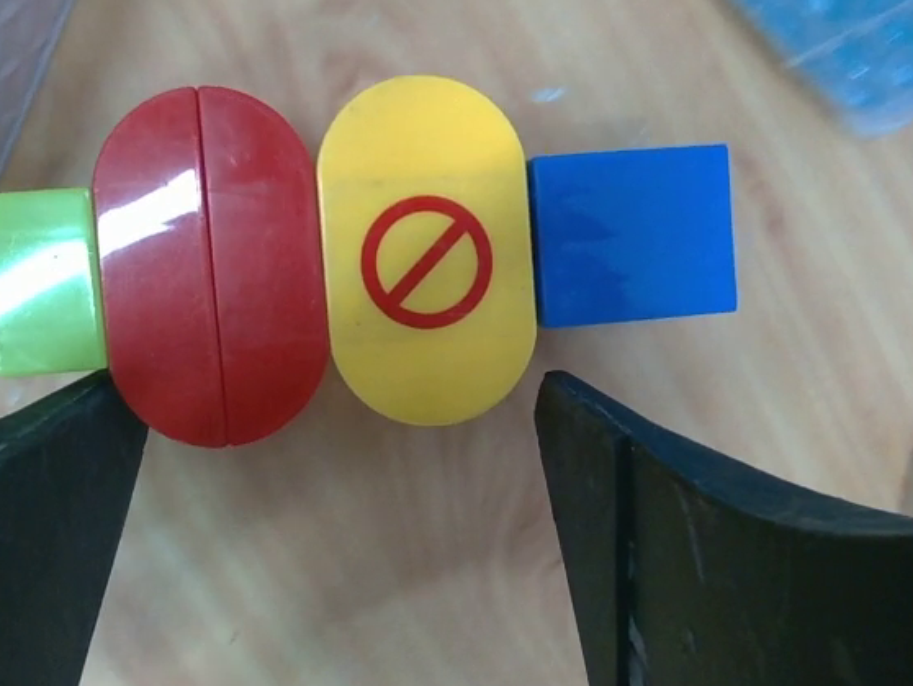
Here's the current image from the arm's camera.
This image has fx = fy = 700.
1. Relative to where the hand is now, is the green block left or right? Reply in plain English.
With respect to the fingers, the green block is located on the left.
